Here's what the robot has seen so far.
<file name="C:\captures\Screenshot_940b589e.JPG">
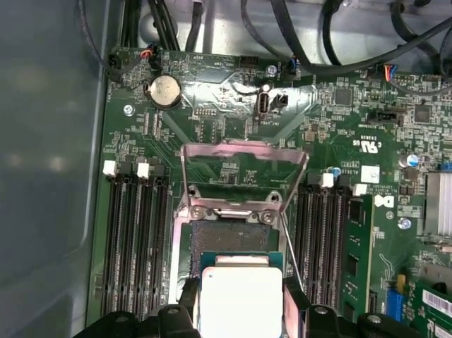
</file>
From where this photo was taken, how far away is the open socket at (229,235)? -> Around 0.185 m
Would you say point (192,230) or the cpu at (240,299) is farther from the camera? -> Point (192,230)
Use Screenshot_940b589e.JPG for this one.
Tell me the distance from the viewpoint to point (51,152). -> Around 0.136 m
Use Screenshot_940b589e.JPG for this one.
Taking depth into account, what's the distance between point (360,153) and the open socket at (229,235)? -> Around 0.107 m
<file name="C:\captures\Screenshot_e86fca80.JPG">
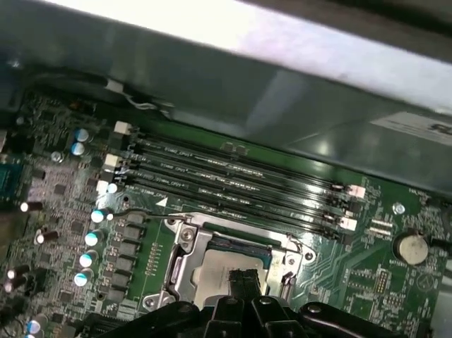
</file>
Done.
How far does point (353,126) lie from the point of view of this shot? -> Around 0.098 m
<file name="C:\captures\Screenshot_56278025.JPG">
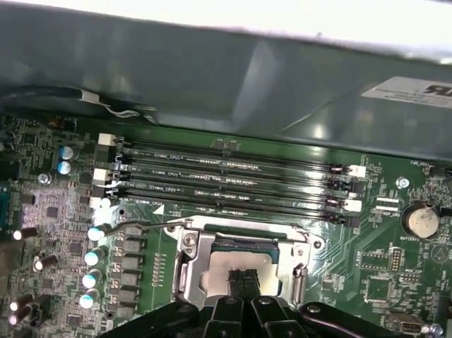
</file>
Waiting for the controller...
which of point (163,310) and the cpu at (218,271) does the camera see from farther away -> The cpu at (218,271)
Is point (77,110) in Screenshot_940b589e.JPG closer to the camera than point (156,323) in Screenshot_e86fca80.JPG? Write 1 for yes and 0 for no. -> 0
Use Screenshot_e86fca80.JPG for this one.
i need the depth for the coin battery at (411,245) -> Around 0.184 m
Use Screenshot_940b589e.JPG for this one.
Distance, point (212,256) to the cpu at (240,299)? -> Around 0.026 m
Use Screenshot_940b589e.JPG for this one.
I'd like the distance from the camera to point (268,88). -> Around 0.181 m
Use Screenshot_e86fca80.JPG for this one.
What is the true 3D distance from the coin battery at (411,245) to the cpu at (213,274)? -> Around 0.132 m
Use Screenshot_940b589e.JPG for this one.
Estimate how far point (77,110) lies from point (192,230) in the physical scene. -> Around 0.101 m
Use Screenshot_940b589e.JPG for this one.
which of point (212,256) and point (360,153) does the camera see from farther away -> Point (360,153)
